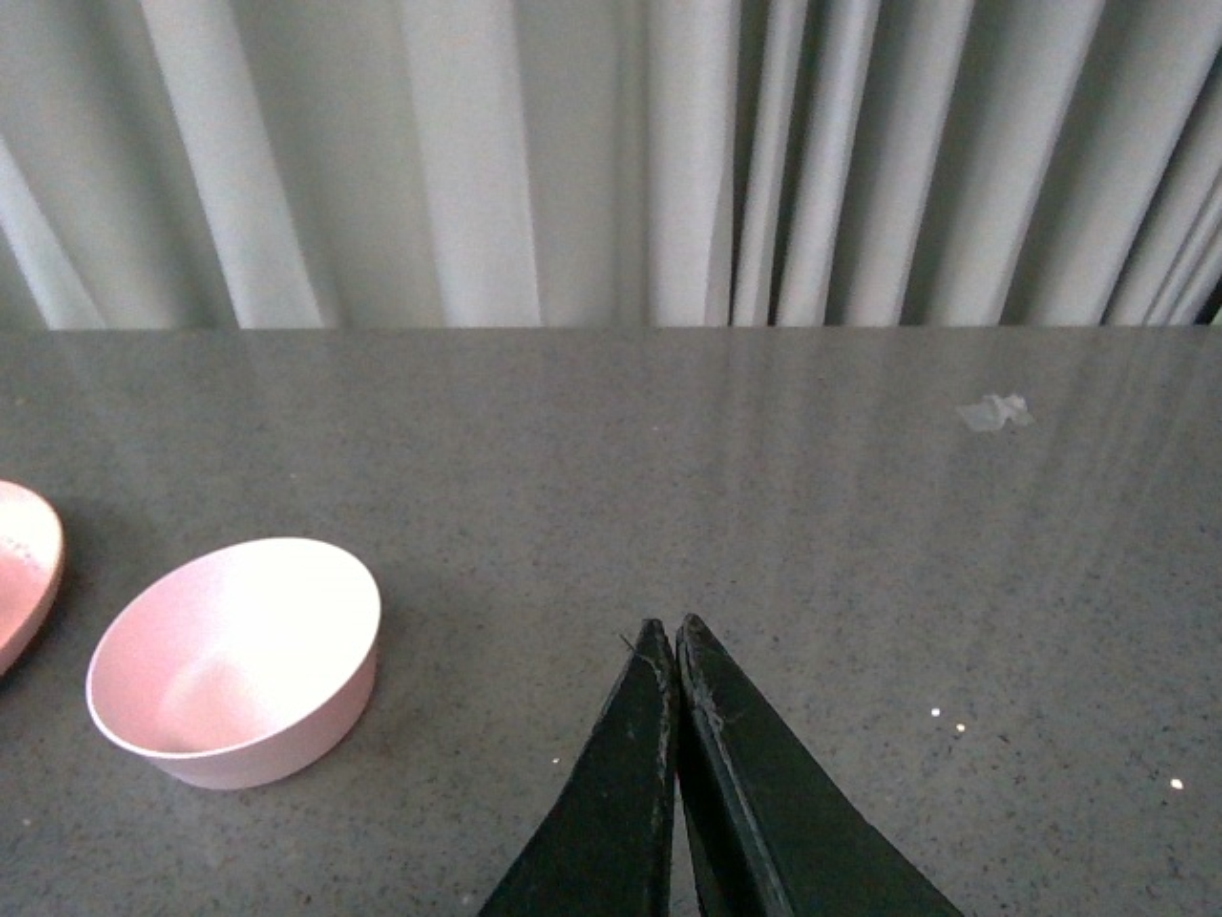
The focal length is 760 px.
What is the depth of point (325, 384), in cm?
59.2
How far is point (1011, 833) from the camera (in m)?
0.297
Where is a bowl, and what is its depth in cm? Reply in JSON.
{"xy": [231, 677], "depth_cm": 35.6}
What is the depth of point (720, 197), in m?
0.594
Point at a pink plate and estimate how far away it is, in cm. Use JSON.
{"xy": [31, 535], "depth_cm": 41.8}
